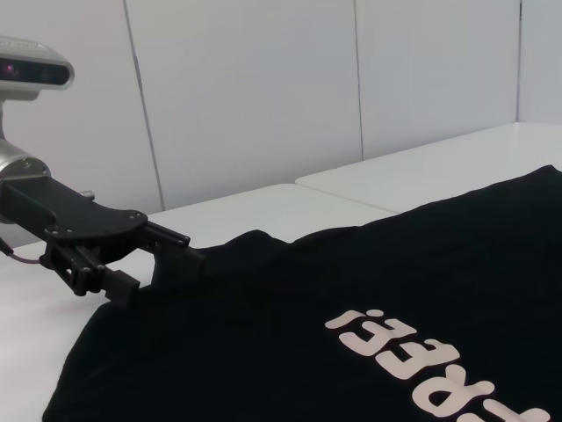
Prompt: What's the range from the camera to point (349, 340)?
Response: 39.4 centimeters

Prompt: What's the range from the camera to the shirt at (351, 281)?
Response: 49.1 centimeters

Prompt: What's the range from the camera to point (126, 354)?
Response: 40.2 centimeters

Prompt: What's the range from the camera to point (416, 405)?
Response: 31.6 centimeters

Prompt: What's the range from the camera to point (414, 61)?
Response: 100.9 centimeters

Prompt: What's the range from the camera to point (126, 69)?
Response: 79.1 centimeters

